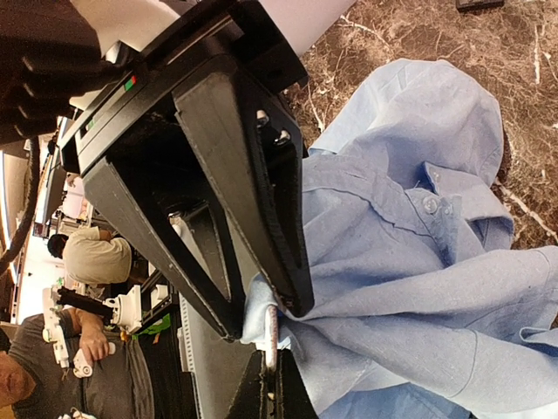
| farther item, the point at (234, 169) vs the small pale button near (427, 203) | The small pale button near (427, 203). |
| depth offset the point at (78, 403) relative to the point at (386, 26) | 252 mm. |
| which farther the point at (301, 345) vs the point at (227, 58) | The point at (301, 345). |
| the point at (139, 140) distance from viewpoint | 94 mm. |
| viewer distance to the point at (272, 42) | 91 mm. |
